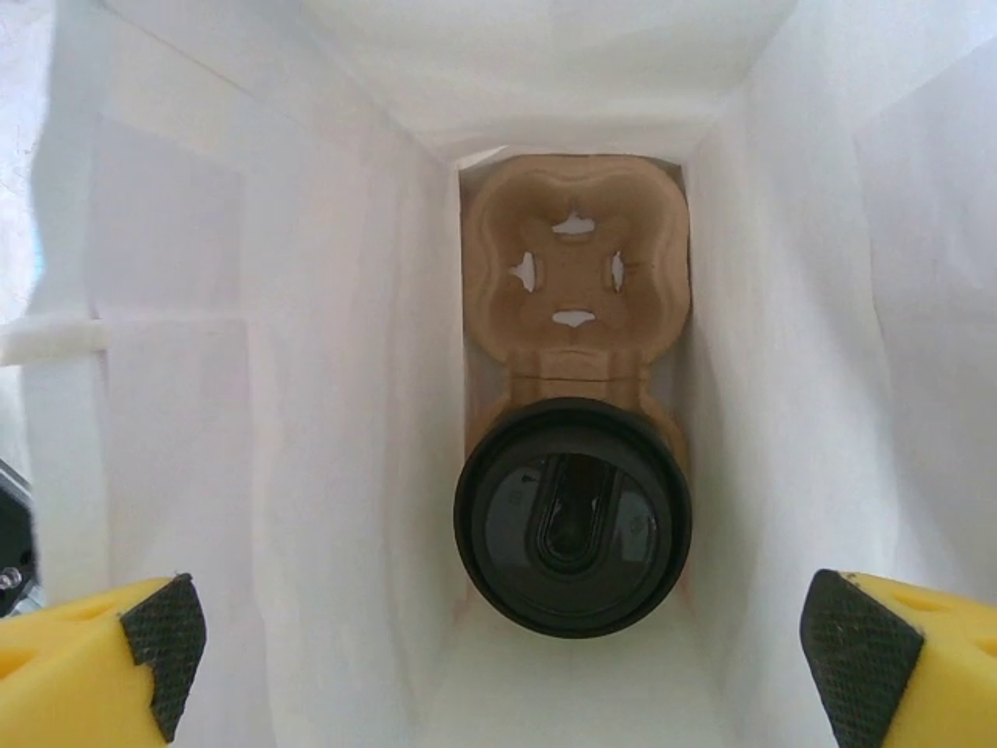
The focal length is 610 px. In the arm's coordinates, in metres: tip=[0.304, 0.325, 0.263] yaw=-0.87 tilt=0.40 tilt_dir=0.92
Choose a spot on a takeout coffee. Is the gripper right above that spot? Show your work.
Takeout coffee: pixel (572, 519)
Spot straight below the gripper: (531, 453)
Gap right in the image ≈ 0.015 m
Gap up in the image ≈ -0.024 m
Image right, in the arm's axes = (cos(yaw), sin(yaw)) = (cos(-0.87), sin(-0.87)) = (0.645, -0.764)
Image up, in the arm's axes = (-sin(yaw), cos(yaw)) = (0.764, 0.645)
Move = gap right · image right + gap up · image up = 0.015 · (0.645, -0.764) + (-0.024) · (0.764, 0.645) = (-0.009, -0.027) m
Target = tip + move = (0.304, 0.325) + (-0.009, -0.027) = (0.295, 0.298) m
Length of the move = √((-0.009)² + (-0.027)²) = 0.028 m
Lined up (within 0.02 m)? 0.028 ≥ 0.02, so no
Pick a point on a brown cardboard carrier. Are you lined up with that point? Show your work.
Brown cardboard carrier: pixel (575, 270)
Spot straight below the gripper: (531, 453)
Gap right in the image ≈ 0.019 m
Gap up in the image ≈ 0.074 m
Image right, in the arm's axes = (cos(yaw), sin(yaw)) = (cos(-0.87), sin(-0.87)) = (0.645, -0.764)
Image up, in the arm's axes = (-sin(yaw), cos(yaw)) = (0.764, 0.645)
Move = gap right · image right + gap up · image up = 0.019 · (0.645, -0.764) + 0.074 · (0.764, 0.645) = (0.069, 0.033) m
Target = tip + move = (0.304, 0.325) + (0.069, 0.033) = (0.373, 0.358) m
Length of the move = √(0.069² + 0.033²) = 0.076 m
Lined up (within 0.02 m)? 0.076 ≥ 0.02, so no
